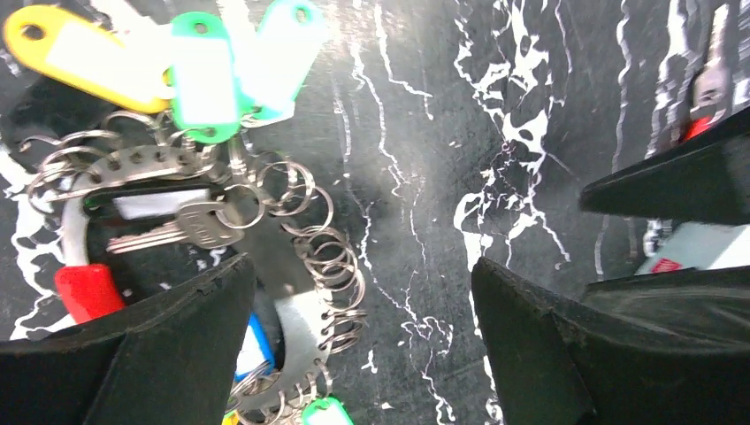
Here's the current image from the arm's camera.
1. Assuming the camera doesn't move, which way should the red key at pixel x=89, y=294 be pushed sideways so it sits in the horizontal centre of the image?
right
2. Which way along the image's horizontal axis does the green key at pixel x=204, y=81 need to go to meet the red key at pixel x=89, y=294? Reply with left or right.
left
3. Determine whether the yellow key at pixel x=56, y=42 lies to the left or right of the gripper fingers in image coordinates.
left
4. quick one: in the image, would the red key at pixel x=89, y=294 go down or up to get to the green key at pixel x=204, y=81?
up
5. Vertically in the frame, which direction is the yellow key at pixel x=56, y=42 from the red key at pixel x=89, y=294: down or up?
up
